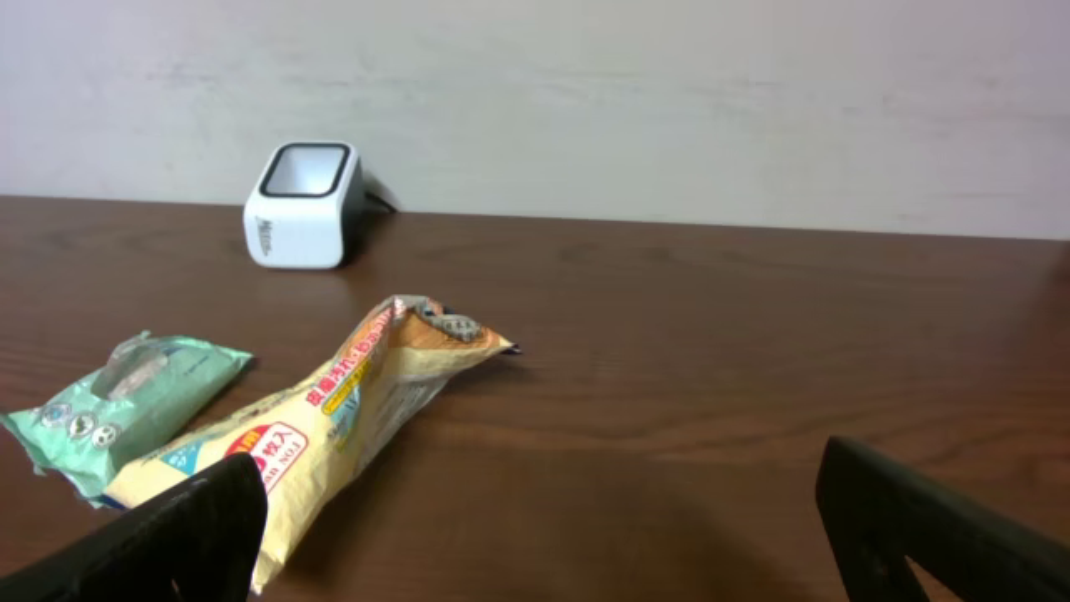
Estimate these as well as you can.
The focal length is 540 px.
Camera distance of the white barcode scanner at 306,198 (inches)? 18.8 inches
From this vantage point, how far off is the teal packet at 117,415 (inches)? 11.3 inches
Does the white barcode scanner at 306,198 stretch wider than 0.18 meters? no
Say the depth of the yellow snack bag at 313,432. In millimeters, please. 235 millimeters
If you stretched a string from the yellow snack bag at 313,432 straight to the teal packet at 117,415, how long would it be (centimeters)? 13.7 centimeters
